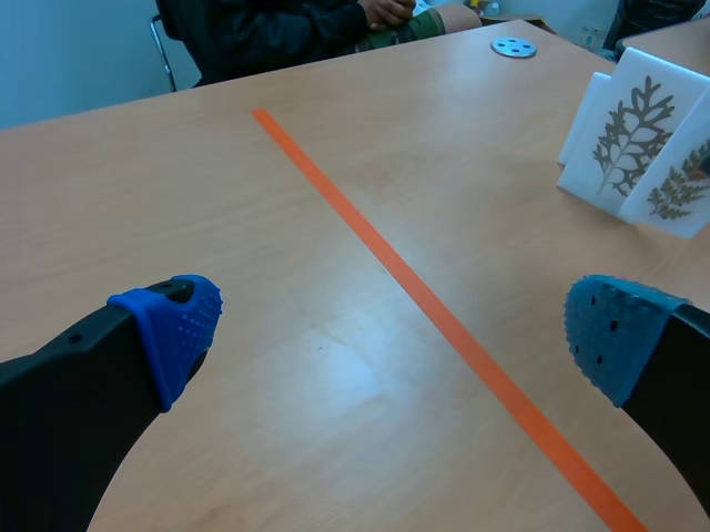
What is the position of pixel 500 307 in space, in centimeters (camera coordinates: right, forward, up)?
(11.8, 36.1, -2.7)

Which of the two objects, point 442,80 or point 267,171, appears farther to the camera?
point 442,80

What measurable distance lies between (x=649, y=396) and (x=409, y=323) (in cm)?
26.6

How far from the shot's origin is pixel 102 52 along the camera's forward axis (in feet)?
2.952

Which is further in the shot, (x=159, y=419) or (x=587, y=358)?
(x=159, y=419)

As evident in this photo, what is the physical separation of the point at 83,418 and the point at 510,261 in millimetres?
374

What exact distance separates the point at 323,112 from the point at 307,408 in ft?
1.251

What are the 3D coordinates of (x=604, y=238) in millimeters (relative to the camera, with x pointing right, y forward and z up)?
(237, 420, 35)

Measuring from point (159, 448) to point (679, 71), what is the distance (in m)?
0.488

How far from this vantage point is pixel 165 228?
1.319 feet

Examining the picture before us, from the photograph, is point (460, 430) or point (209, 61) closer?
point (460, 430)

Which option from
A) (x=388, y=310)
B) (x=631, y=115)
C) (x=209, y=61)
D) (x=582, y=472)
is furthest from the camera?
(x=209, y=61)

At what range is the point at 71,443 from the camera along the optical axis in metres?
0.069

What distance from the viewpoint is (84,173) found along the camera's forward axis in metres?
0.449

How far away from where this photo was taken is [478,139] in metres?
0.519

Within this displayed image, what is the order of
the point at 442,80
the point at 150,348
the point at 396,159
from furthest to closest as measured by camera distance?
1. the point at 442,80
2. the point at 396,159
3. the point at 150,348

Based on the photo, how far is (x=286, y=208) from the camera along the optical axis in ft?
1.401

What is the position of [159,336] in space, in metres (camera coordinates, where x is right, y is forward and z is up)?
(-0.040, 0.087, -0.012)

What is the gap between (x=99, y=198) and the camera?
1.394 ft

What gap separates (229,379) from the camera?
31.0cm

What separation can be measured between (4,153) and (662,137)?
0.658 meters

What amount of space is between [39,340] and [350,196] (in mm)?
289

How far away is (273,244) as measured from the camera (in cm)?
39.6
